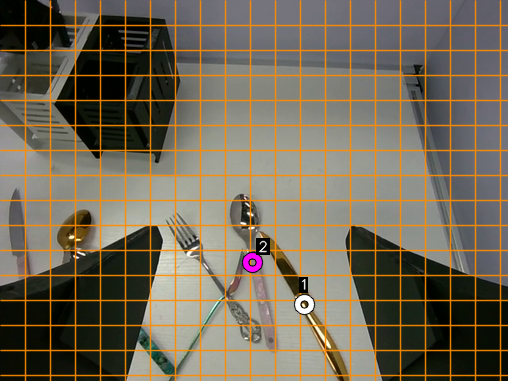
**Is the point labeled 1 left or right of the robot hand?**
right

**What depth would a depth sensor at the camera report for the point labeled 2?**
432 mm

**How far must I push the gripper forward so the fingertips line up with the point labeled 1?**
73 mm

